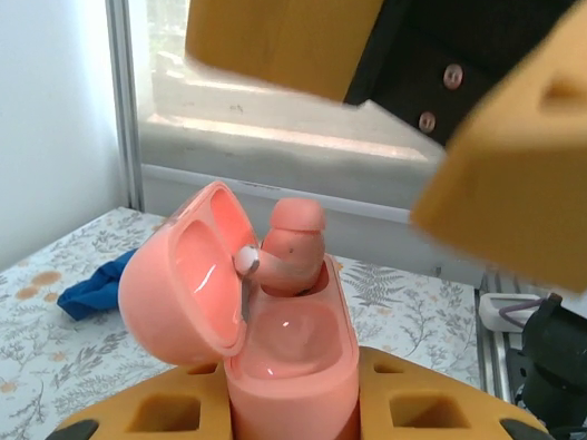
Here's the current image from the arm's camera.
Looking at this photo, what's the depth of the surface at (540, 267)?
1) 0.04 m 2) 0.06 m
2

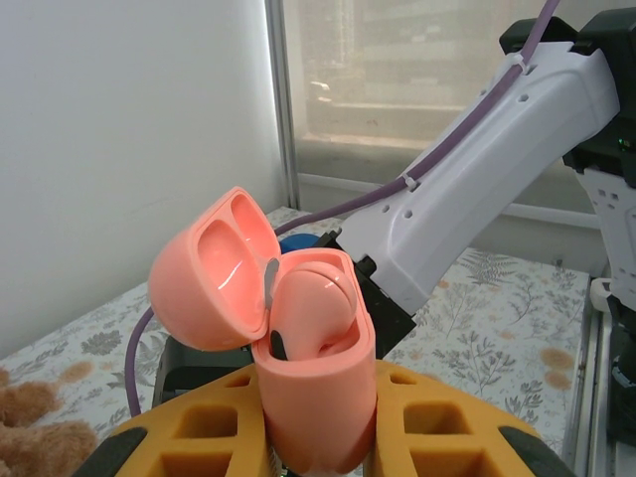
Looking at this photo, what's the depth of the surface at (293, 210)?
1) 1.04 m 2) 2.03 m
1

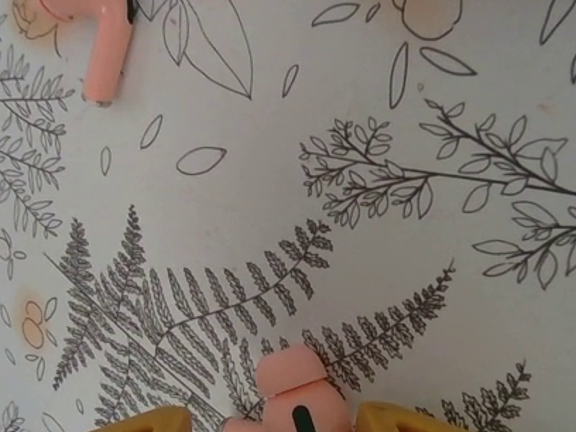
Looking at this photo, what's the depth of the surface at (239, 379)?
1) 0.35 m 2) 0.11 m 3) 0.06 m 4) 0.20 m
2

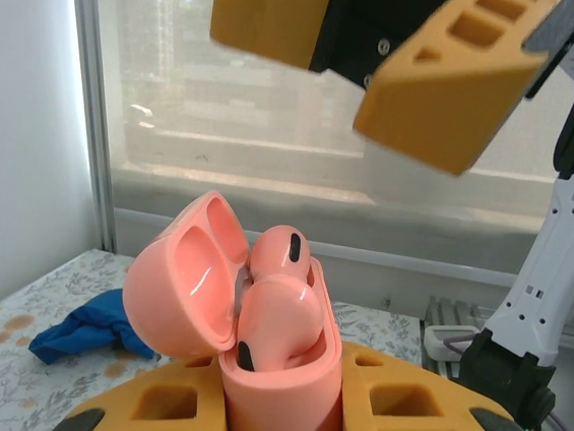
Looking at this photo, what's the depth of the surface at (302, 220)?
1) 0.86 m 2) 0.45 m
1

